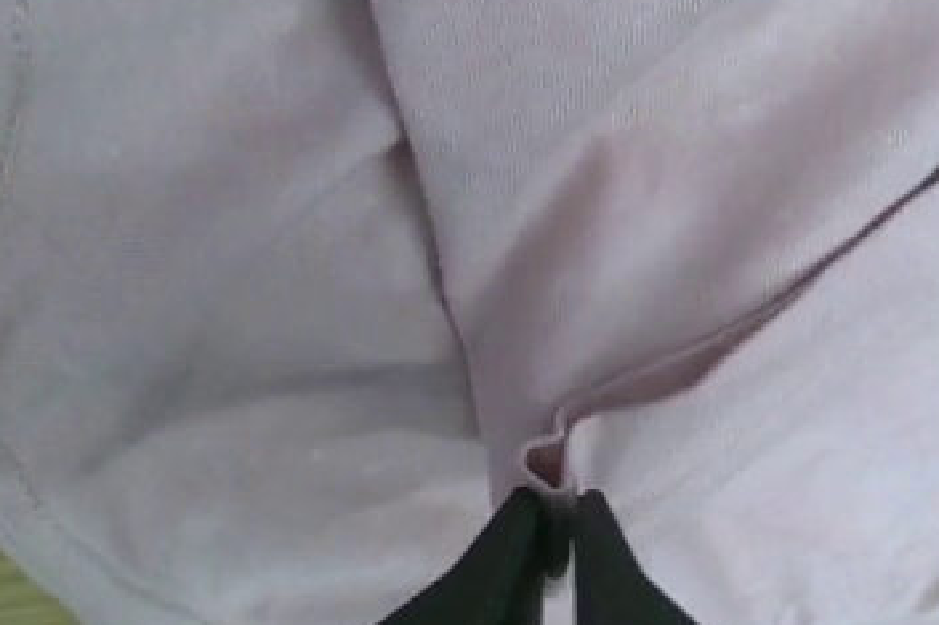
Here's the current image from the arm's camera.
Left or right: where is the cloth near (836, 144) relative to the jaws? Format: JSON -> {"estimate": "right"}
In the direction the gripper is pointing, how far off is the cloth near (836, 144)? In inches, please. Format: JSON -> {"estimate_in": 2.1}
